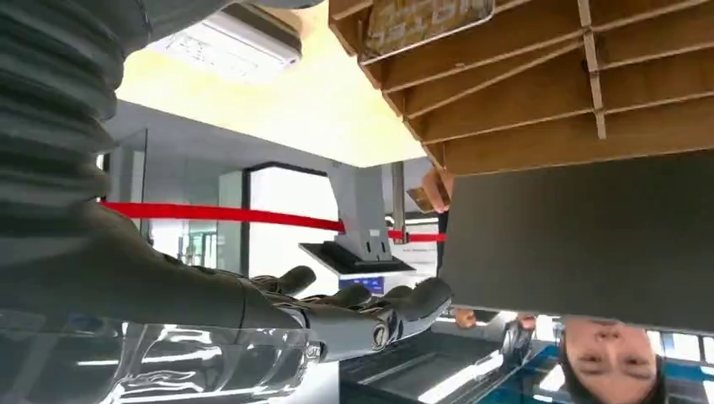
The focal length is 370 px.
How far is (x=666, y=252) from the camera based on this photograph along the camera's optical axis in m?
0.22

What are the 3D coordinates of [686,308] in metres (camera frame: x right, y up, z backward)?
(0.191, -0.060, -0.209)

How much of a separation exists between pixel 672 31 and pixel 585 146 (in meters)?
0.07

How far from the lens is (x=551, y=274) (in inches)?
10.15

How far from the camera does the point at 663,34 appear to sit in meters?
0.16

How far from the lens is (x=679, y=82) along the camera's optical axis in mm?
175

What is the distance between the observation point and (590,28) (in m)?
0.15

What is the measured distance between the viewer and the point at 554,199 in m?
0.27

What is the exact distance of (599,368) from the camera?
2.147 feet

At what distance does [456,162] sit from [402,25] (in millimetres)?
129

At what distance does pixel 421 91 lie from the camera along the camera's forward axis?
219 millimetres

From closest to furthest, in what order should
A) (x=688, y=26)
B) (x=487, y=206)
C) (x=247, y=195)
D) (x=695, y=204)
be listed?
(x=688, y=26)
(x=695, y=204)
(x=487, y=206)
(x=247, y=195)

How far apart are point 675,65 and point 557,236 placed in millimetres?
126

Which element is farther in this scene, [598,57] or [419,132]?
[419,132]

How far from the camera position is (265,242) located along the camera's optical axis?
393.7 centimetres

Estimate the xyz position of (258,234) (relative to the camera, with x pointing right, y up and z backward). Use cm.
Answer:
(-107.3, -31.6, -390.8)

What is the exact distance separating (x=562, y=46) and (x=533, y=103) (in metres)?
0.04

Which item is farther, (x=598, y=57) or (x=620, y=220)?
(x=620, y=220)

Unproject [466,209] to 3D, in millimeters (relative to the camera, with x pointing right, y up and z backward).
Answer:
(95, -4, -317)

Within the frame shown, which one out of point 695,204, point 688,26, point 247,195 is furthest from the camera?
point 247,195

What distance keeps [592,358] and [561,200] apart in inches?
22.28

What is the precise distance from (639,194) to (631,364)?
573mm

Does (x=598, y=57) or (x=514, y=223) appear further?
(x=514, y=223)
